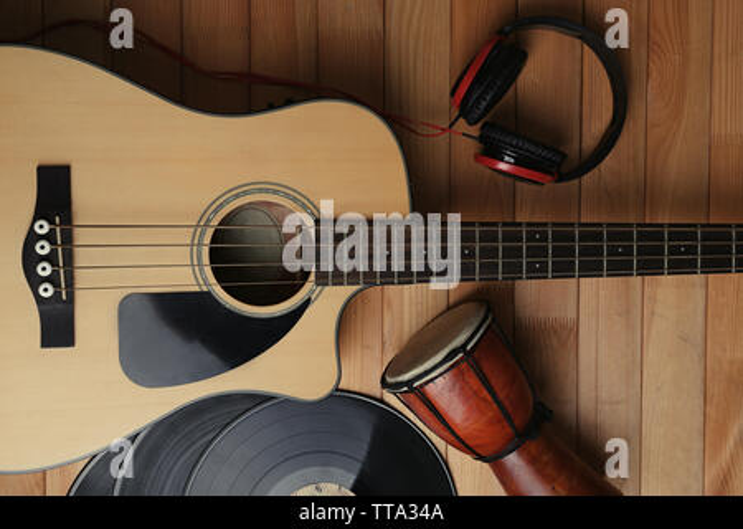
1. The headphone ear cup near (x=492, y=81) is how far from the guitar bridge near (x=52, y=257)? No need to be exact.
478 mm
2. Give the 3D distance separating the vinyl record near (x=322, y=452) and the djembe drum near (x=486, y=404). No need to be exact.
205 mm
3. How far does the guitar bridge near (x=52, y=257) lie from the point of view of this shot? No need to be exact.
678 mm
4. Guess how far the headphone ear cup near (x=492, y=81) is from the lens. No need to be exact.
761 mm
5. i need the depth for the vinyl record near (x=322, y=452)
No need to be exact.
832 mm
6. From where this photo was taken, how far away is the red headphones near (x=502, y=78)? No need to be exact.
760 mm
7. How far away does the djembe drum near (x=486, y=404) sit from the point where this was shot? No need to be exact.
758 mm
8. Quick one: the point at (x=700, y=174) nearer the lens than the point at (x=260, y=147)? True or false?
false
